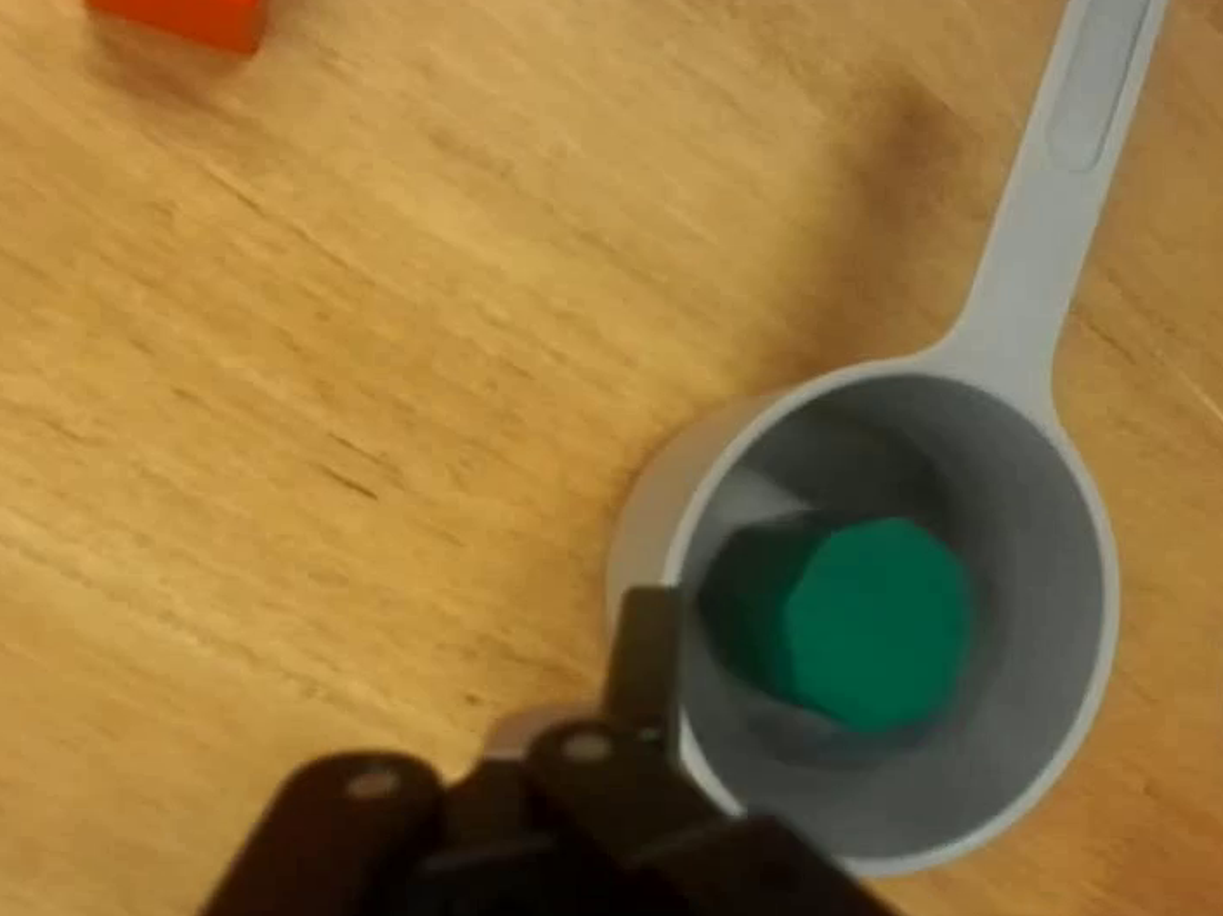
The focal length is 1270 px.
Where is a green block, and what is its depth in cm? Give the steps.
Position in the image: (831, 597)
Endpoints: (832, 718), (836, 520)
Size in the image = √((836 - 832)² + (718 - 520)²) = 198 px
Real size ≈ 3.4 cm
Depth = focal length · real size / size in the image = 1270 · 3.4 / 198 = 21.8 cm
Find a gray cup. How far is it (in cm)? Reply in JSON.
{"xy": [916, 438], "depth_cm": 24.8}
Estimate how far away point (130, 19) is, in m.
0.215
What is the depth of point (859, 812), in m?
0.227
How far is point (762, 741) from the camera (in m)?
0.242
